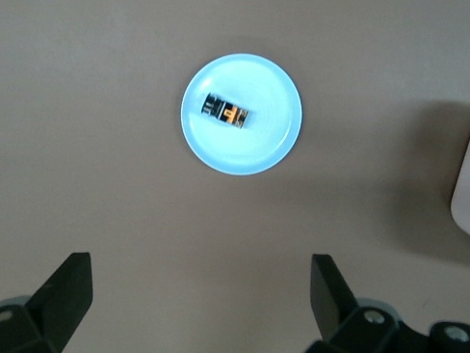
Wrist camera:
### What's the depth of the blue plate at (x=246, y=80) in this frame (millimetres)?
I'd estimate 585mm.

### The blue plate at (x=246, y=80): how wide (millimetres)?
I'd put it at 188mm.

